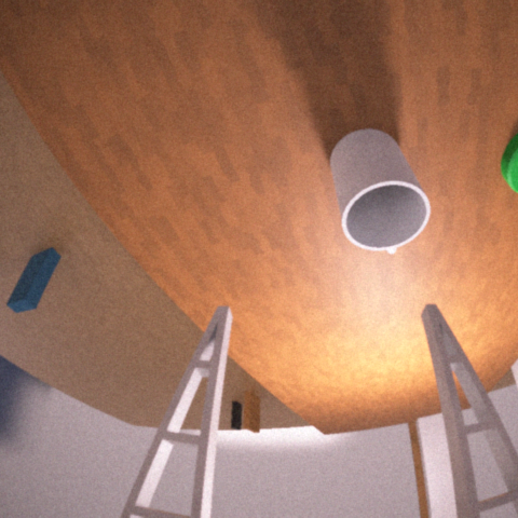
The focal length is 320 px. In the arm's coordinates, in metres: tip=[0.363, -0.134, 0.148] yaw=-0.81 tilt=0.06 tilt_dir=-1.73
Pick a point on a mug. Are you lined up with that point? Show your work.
Mug: at (382, 205)
Spot straight below the gripper: (304, 101)
Offset right in the picture ≈ 0.079 m
Offset up in the picture ≈ -0.097 m
Picture right, in the arm's axes = (cos(yaw), sin(yaw)) = (cos(-0.81), sin(-0.81)) = (0.689, -0.724)
Picture up, in the arm's axes = (-sin(yaw), cos(yaw)) = (0.724, 0.689)
Move = offset right * picture right + offset up * picture up = 0.079 * (0.689, -0.724) + (-0.097) * (0.724, 0.689) = (-0.016, -0.124) m
New position = tip + move = (0.363, -0.134) + (-0.016, -0.124) = (0.347, -0.258) m
Distance to move = sqrt((-0.016)^2 + (-0.124)^2) = 0.125 m
Lined up (within 0.02 m)? 0.125 >= 0.02, so no
